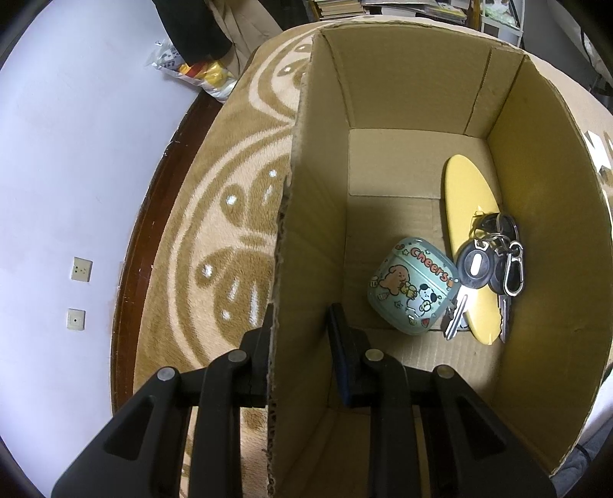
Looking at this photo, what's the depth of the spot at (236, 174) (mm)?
242 mm.

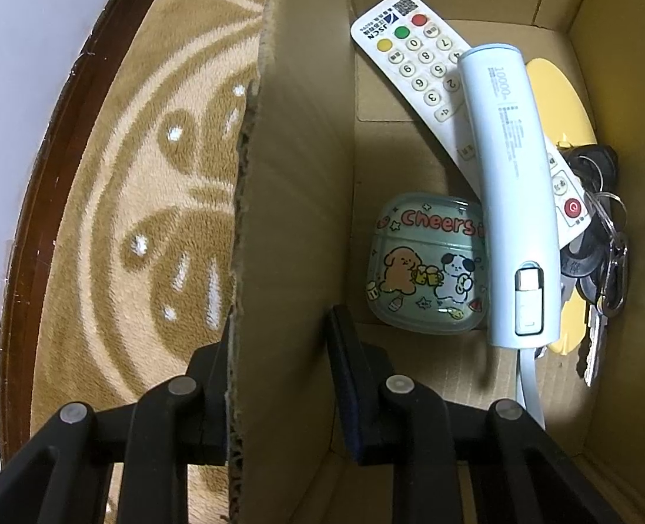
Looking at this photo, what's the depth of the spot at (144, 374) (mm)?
202 mm.

